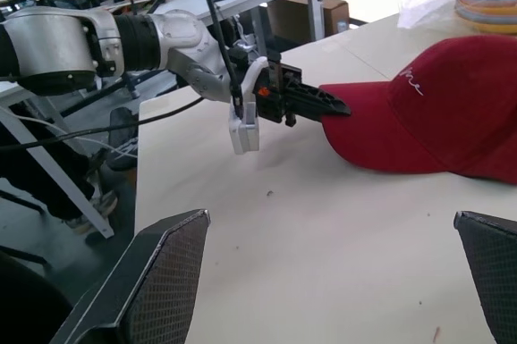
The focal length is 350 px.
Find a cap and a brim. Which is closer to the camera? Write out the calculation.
Cap: pixel (479, 108), depth ~ 34.9 cm
Brim: pixel (370, 139), depth ~ 38.9 cm
Comparison: 34.9 < 38.9
Answer: cap
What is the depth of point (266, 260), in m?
0.332
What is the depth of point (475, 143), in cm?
35.7
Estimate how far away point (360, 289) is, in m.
0.289
